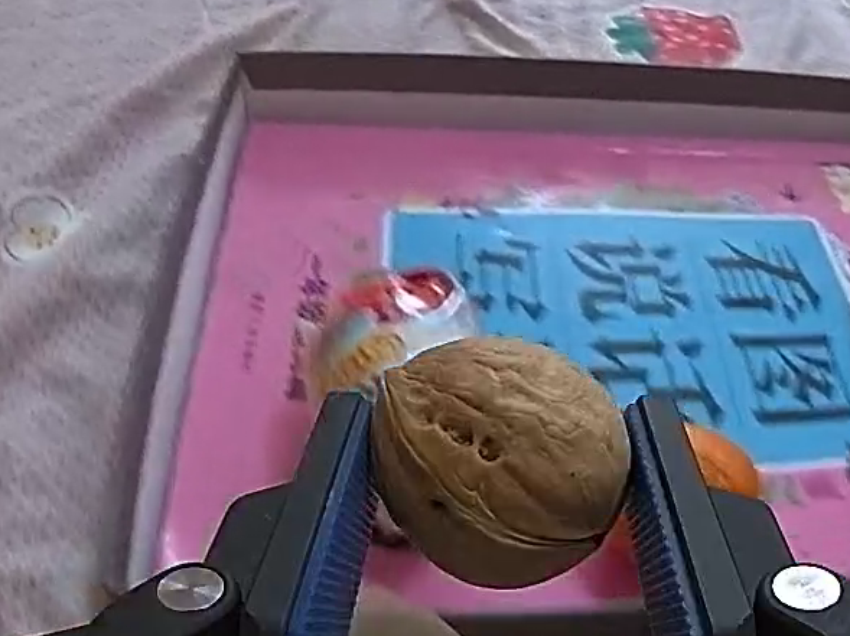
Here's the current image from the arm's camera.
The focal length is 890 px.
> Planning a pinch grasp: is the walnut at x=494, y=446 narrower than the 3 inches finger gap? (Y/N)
Y
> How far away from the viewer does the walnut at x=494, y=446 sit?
around 103 millimetres
